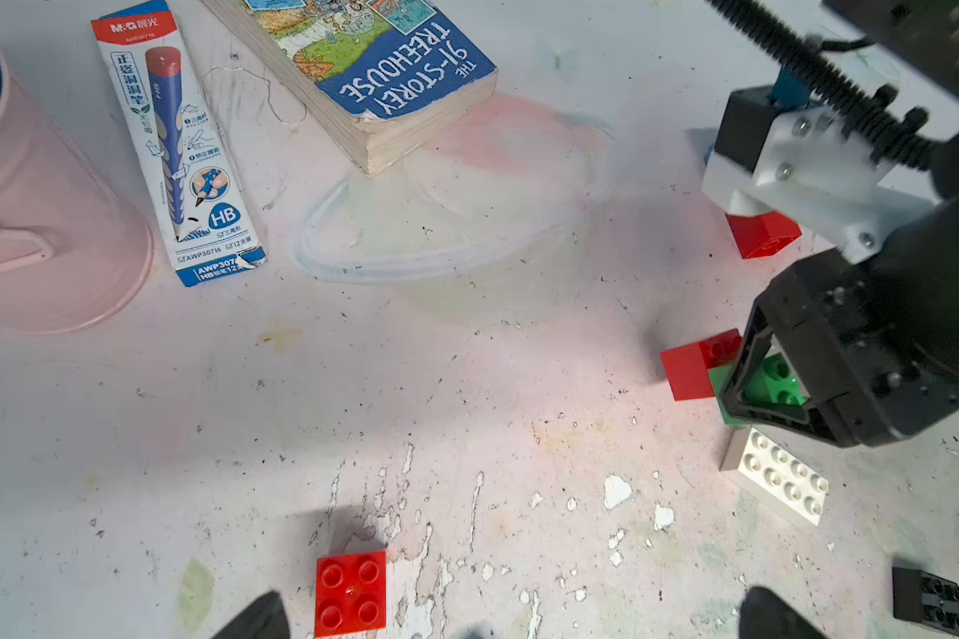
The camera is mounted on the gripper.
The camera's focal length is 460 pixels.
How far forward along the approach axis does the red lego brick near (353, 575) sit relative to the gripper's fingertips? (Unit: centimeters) 8.5 centimeters
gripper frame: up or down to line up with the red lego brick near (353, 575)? down
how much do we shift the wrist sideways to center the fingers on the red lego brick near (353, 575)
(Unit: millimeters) 76 millimeters left
